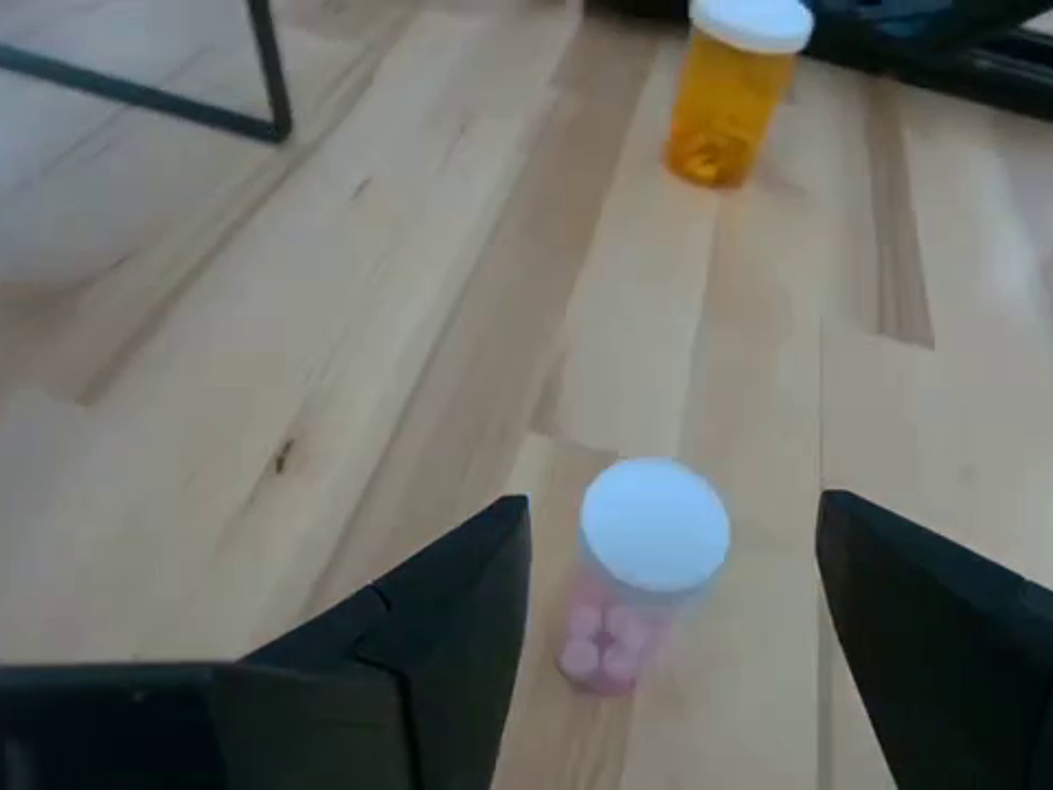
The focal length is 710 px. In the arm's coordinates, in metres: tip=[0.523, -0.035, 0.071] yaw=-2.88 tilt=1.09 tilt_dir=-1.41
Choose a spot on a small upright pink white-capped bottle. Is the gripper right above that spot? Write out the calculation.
Small upright pink white-capped bottle: at (643, 573)
Going straight down, the gripper lands at: (655, 564)
Offset right in the picture ≈ -0.001 m
Offset up in the picture ≈ -0.002 m
Picture right, in the arm's axes = (cos(yaw), sin(yaw)) = (cos(-2.88), sin(-2.88)) = (-0.966, -0.259)
Picture up, in the arm's axes = (-sin(yaw), cos(yaw)) = (0.259, -0.966)
Move = offset right × picture right + offset up × picture up = -0.001 × (-0.966, -0.259) + (-0.002) × (0.259, -0.966) = (0.000, 0.002) m
Target = tip + move = (0.523, -0.035) + (0.000, 0.002) = (0.523, -0.033) m
Length of the move = √(0.000² + 0.002²) = 0.002 m
Lined up (within 0.02 m)? 0.002 < 0.02, so yes
